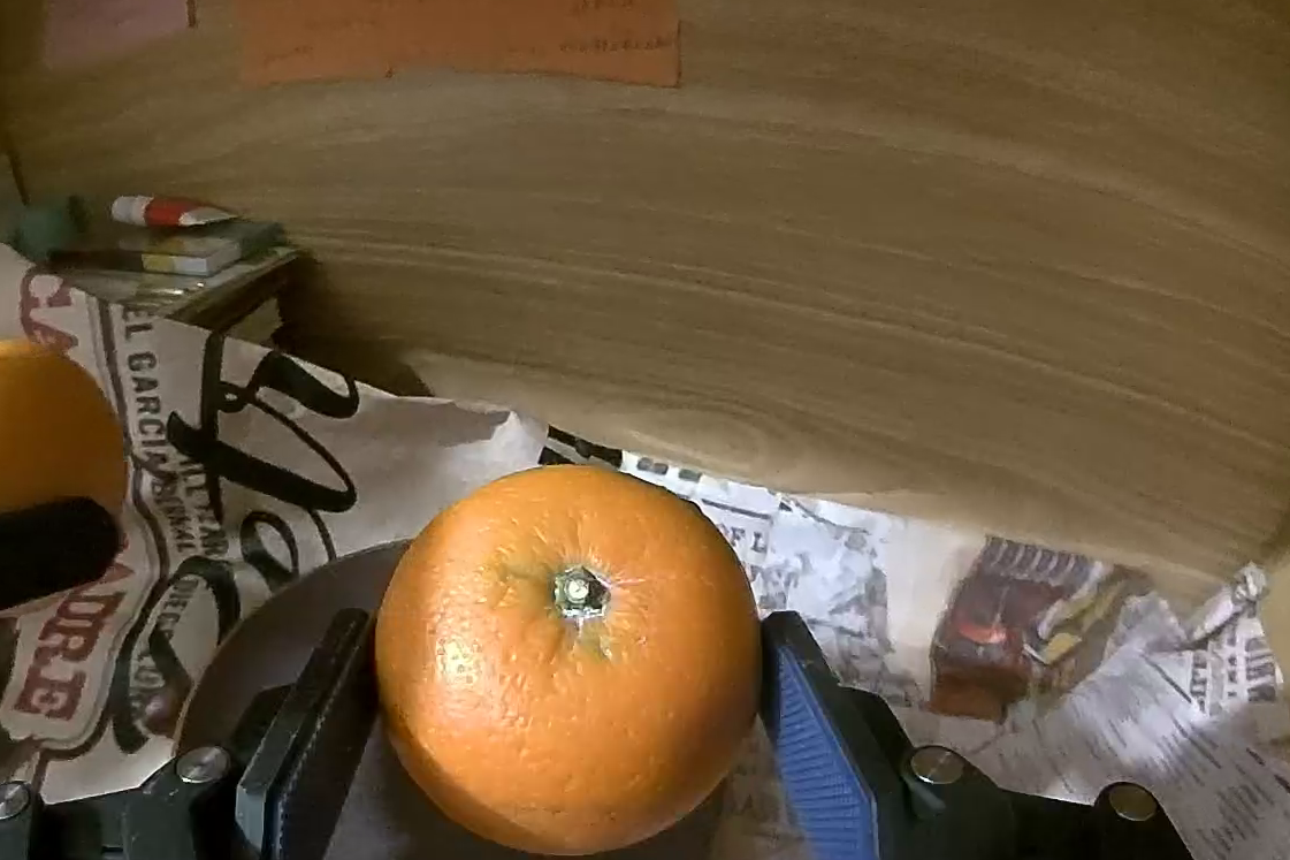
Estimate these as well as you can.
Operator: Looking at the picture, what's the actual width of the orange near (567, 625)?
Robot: 5.6 centimetres
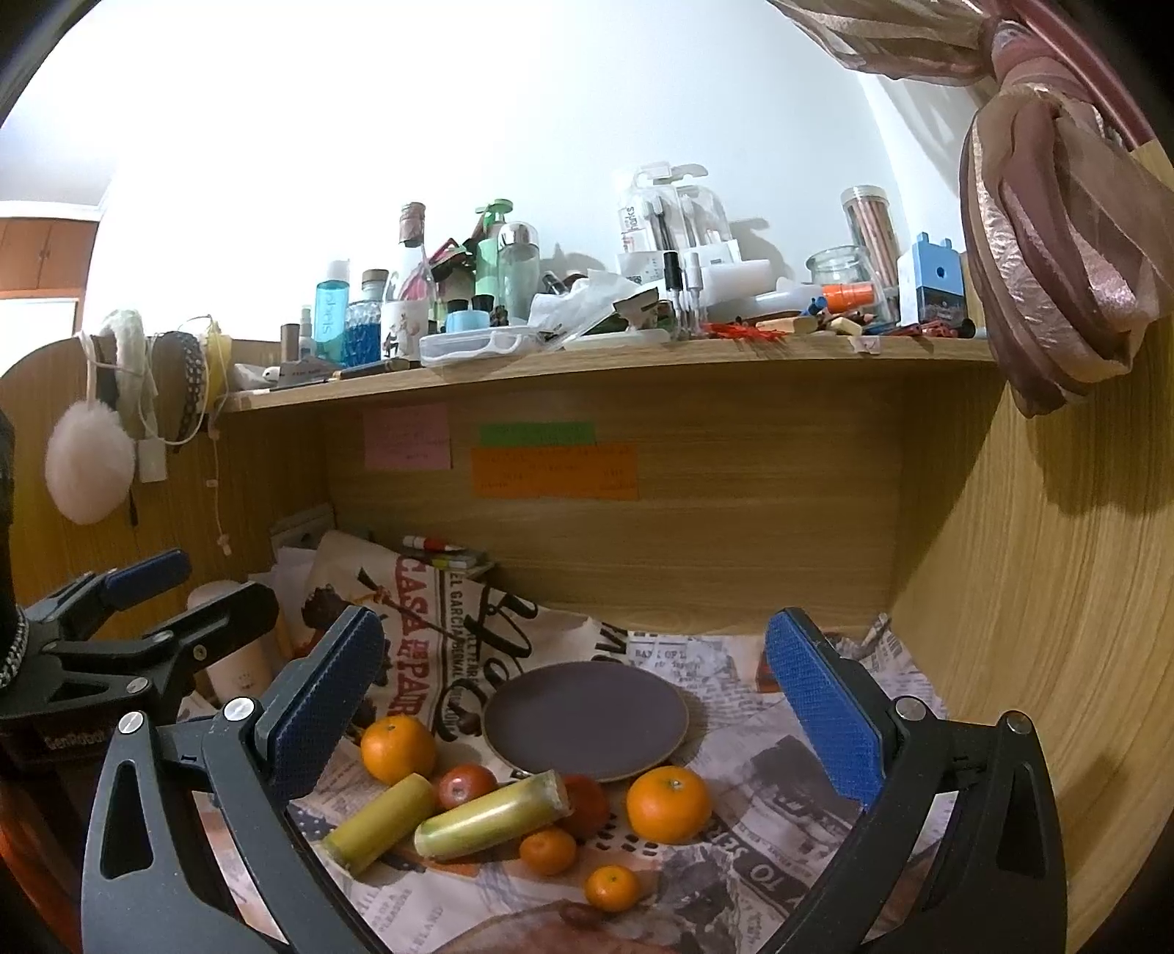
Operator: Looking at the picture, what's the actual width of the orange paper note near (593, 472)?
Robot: 6.0 centimetres
